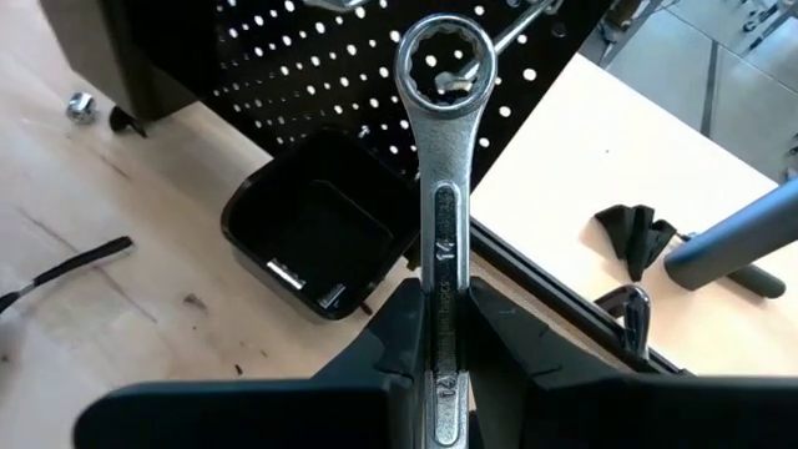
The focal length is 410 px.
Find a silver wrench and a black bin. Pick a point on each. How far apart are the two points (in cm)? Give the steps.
Silver wrench: pixel (444, 124), depth ≈ 9.3 cm
Black bin: pixel (319, 216), depth ≈ 31.5 cm
Offset in the image plane ≈ 7.8 cm
Depth offset = 31.5 − 9.3 = 22.2 cm
Straight-line distance = √(offset in the image plane² + depth offset²) = √(7.8² + 22.2²) = 23.5 cm
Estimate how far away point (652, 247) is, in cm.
59.5
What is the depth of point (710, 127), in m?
2.952
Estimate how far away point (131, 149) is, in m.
0.342
